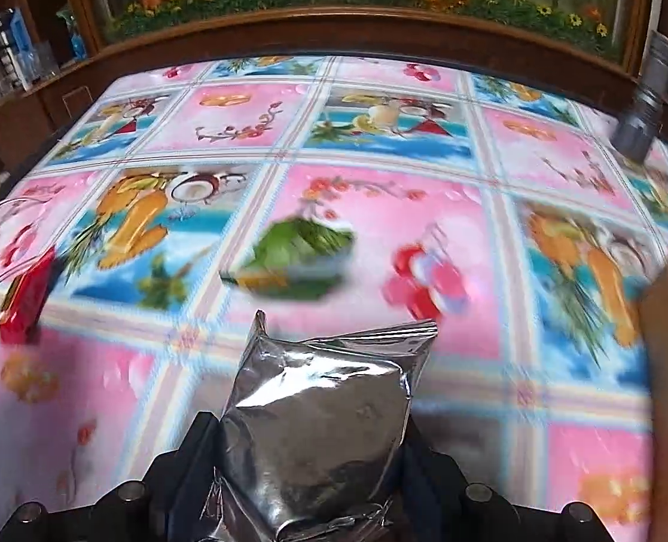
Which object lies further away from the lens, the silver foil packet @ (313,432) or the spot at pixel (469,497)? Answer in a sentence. Of the pair the silver foil packet @ (313,432) and the spot at pixel (469,497), the one farther out is the silver foil packet @ (313,432).
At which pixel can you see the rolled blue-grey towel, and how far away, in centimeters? I can't find the rolled blue-grey towel in this picture.
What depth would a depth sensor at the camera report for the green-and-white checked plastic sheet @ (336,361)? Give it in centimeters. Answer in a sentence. This image doesn't seem to have a green-and-white checked plastic sheet in it.
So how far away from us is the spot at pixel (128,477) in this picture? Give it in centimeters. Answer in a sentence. Looking through the camera, the spot at pixel (128,477) is about 11.0 centimeters away.
